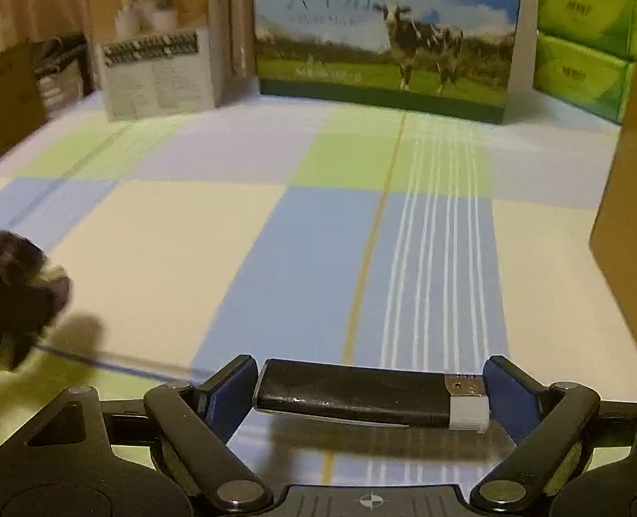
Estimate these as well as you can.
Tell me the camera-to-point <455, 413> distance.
122 millimeters
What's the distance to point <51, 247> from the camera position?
278 millimeters
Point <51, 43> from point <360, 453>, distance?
1506 millimeters
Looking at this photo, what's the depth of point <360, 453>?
162 millimeters
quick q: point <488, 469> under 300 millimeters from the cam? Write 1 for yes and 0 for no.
1
